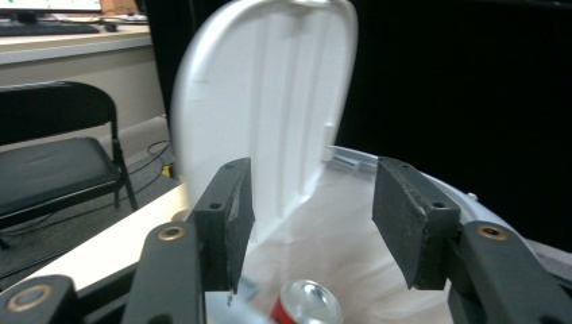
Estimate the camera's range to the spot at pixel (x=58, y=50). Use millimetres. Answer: ~1206mm
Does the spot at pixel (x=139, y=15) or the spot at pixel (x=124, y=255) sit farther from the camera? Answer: the spot at pixel (x=139, y=15)
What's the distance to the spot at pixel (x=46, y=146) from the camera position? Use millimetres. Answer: ~1084mm
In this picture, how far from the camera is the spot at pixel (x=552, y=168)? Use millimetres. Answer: ~841mm
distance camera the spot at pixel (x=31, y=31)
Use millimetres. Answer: ~1228mm
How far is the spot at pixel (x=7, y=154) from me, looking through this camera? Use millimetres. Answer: ~1014mm
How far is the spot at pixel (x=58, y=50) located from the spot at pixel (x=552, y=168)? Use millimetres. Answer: ~1818mm
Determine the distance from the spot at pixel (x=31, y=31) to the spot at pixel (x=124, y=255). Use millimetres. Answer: ~1330mm
